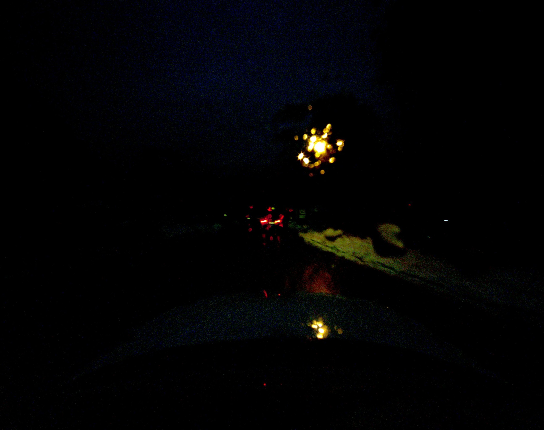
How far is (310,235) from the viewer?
14555 mm

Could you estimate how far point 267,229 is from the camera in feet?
59.5

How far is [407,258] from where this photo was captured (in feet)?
20.3

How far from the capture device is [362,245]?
8.85 m

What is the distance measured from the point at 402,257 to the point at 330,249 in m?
2.80

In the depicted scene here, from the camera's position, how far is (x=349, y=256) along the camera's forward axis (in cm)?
722

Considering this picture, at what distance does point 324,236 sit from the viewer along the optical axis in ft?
42.3

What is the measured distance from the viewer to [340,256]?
761cm

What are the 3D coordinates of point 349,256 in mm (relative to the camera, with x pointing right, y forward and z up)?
(2628, 7264, -1505)

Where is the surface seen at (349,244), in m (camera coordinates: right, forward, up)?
(3.31, 9.15, -1.36)

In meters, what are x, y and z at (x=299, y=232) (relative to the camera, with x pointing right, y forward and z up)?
(2.00, 17.07, -1.54)

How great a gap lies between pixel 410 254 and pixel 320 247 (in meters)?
3.61

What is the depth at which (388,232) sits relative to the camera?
9323 mm

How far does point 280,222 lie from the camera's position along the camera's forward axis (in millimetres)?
18231
